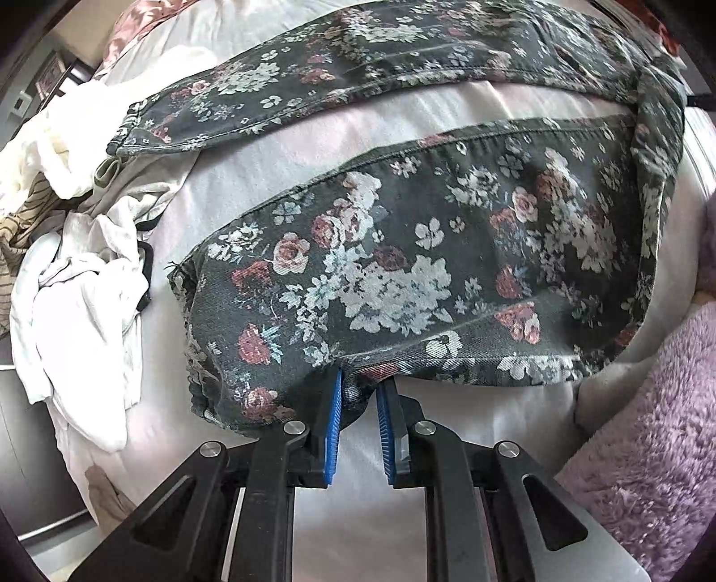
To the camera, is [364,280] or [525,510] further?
[364,280]

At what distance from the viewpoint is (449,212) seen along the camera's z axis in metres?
0.132

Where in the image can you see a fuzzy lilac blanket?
[648, 439]

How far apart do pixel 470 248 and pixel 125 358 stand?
0.254m

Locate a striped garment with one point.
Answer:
(27, 215)

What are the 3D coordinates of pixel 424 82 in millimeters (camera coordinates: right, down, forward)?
(48, -161, 144)

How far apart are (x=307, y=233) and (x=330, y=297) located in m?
0.034

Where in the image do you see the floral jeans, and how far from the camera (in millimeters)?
[402, 251], 135 millimeters

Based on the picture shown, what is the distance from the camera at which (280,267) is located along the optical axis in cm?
12.9

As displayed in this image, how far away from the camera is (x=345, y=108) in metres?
0.156

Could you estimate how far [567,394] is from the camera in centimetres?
12.8

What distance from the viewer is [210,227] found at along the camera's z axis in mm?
164

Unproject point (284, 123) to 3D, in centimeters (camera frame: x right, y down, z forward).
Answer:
(-5.2, -13.1, 16.0)

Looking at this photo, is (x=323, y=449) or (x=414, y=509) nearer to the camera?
(x=323, y=449)

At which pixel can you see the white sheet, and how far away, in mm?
[278,166], 160 mm

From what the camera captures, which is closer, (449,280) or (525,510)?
(525,510)

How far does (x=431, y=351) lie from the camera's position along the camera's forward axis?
0.119 metres

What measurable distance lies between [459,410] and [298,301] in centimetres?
10.5

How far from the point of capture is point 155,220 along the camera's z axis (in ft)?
0.550

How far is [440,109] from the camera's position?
148mm

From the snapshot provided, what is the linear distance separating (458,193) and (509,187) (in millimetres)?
35
